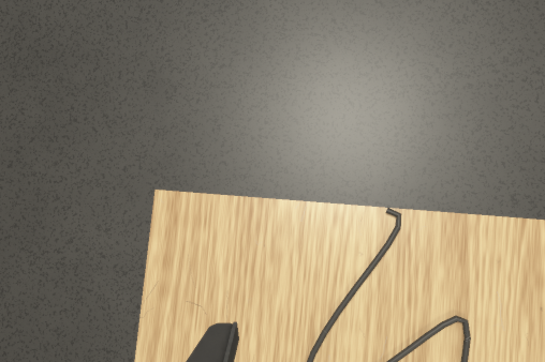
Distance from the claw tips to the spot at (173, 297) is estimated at 27.2 centimetres.
